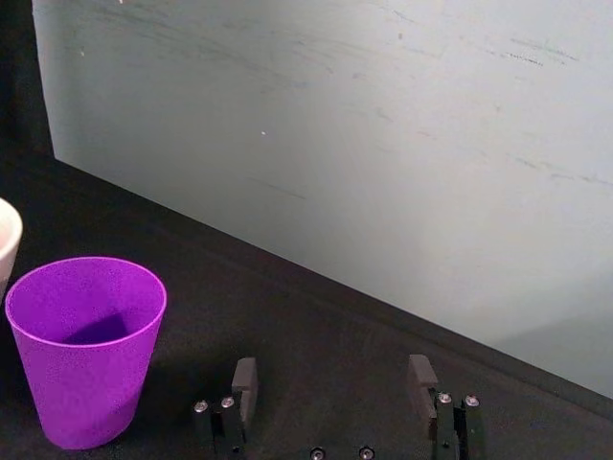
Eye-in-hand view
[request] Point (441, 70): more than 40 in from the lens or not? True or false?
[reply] false
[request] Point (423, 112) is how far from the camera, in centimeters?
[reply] around 58.3 cm
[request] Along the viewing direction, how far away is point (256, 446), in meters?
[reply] around 0.235 m
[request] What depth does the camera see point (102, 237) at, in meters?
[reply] around 0.353 m
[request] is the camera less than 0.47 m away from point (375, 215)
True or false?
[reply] false
